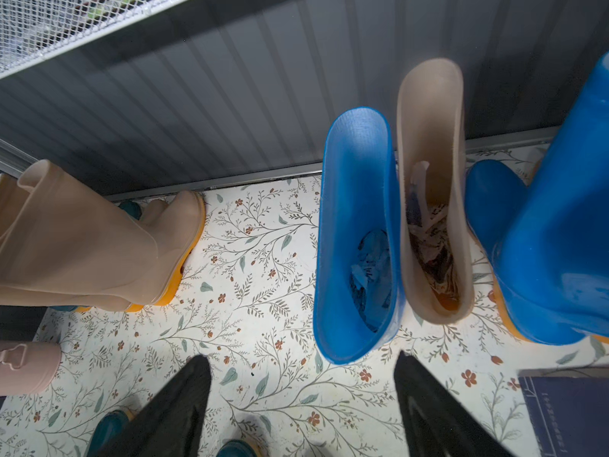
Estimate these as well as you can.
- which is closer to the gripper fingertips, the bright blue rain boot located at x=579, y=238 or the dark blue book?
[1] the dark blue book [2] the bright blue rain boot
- 2
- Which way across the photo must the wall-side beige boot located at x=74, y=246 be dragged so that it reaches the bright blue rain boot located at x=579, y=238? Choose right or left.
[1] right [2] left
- 1
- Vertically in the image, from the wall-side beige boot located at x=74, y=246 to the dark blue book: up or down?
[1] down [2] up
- 1
